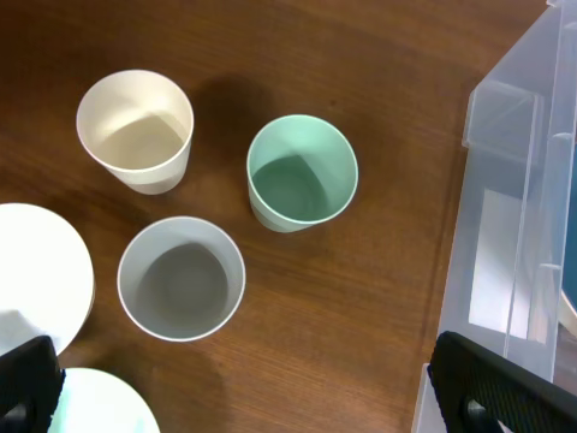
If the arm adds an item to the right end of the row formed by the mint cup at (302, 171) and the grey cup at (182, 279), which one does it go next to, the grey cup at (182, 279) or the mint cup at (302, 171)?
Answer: The mint cup
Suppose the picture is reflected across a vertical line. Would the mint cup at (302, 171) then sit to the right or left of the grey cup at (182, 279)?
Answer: Left
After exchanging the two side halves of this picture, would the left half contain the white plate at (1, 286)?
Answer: No
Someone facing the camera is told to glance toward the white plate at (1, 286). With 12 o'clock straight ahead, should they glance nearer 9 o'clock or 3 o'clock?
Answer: 3 o'clock
